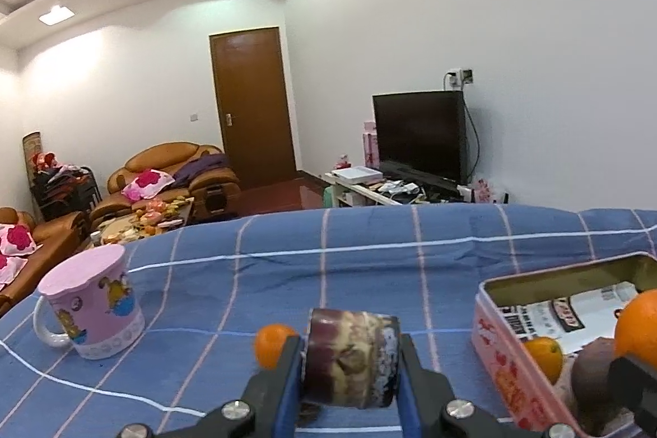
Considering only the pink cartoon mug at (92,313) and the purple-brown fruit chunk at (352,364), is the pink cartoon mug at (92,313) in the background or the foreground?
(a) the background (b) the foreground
(a)
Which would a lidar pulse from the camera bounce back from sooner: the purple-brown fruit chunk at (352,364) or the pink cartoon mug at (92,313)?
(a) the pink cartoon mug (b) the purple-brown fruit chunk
(b)
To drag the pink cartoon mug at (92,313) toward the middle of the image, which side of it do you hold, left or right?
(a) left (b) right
(b)
